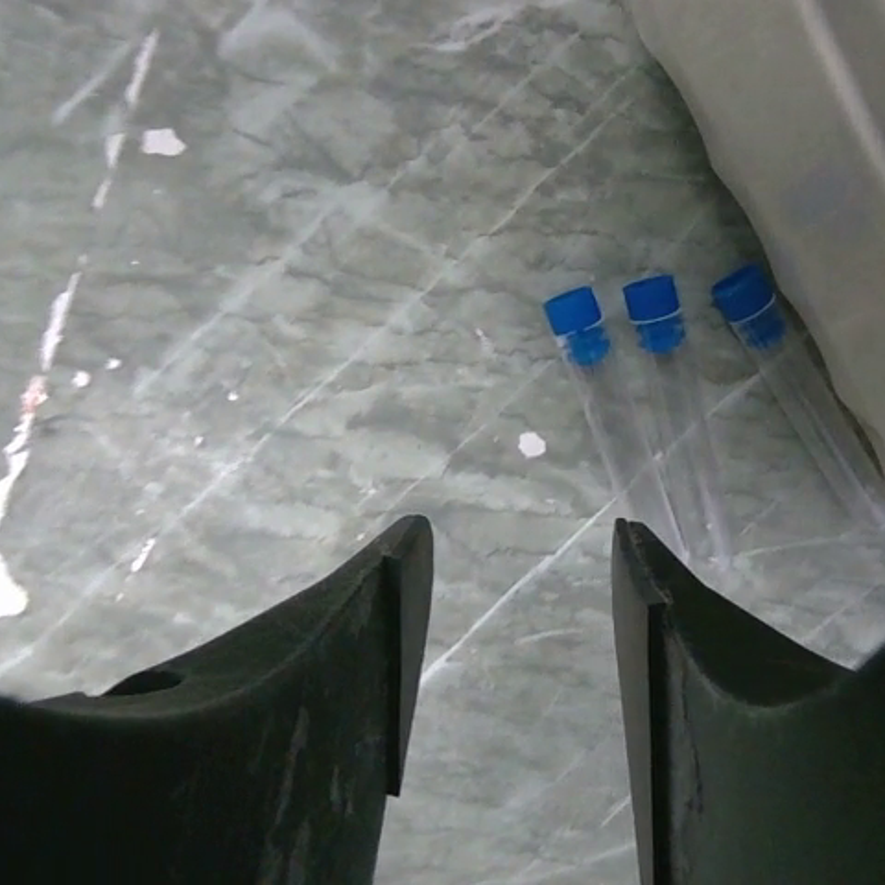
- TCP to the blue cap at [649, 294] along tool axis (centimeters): 7.0
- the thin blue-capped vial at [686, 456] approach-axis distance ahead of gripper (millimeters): 55
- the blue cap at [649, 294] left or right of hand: right
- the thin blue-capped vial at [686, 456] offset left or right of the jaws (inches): right 1.6
